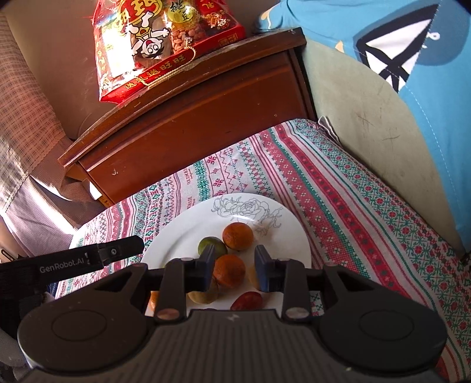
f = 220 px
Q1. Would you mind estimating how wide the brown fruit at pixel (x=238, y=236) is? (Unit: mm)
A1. Approximately 32 mm

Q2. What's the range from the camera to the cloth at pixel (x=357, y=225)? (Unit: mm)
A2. Approximately 187 mm

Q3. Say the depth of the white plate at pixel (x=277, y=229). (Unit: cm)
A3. Approximately 22.4 cm

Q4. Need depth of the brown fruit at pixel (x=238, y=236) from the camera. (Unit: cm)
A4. Approximately 21.4 cm

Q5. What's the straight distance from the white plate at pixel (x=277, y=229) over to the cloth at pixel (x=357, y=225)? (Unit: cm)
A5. Approximately 8.3 cm

